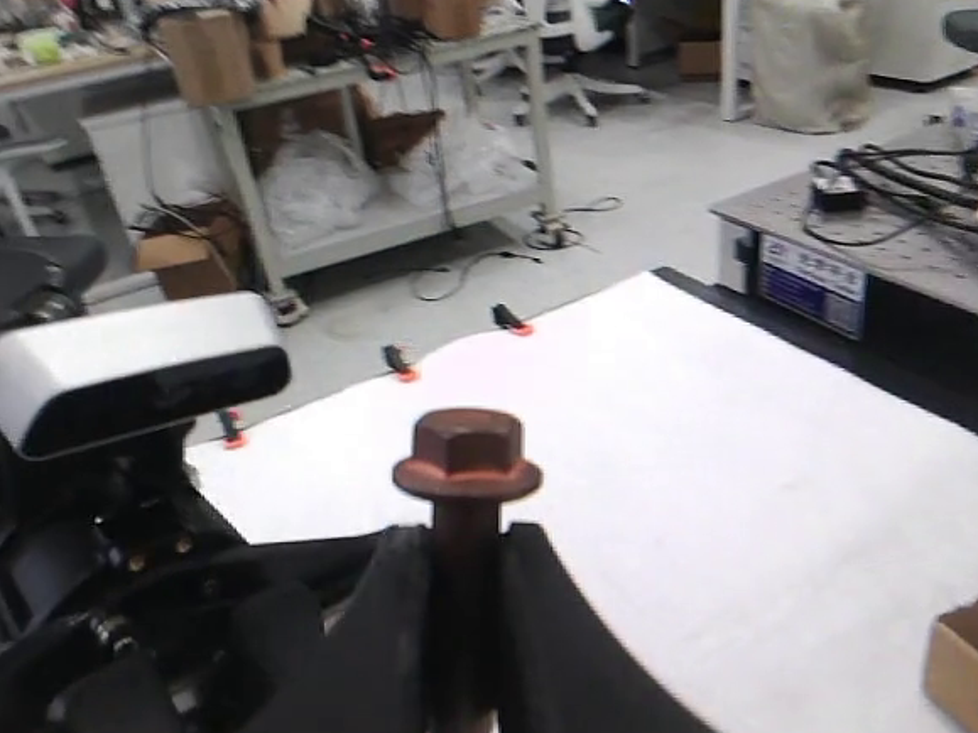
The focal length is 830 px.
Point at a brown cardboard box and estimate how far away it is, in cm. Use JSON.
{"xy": [206, 43], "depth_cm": 192.7}
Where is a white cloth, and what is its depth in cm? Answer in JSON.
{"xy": [769, 522], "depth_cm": 55.1}
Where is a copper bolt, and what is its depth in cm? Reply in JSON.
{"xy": [465, 465], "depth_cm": 10.1}
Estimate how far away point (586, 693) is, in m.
0.075
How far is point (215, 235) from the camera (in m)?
2.258
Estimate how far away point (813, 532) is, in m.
0.539
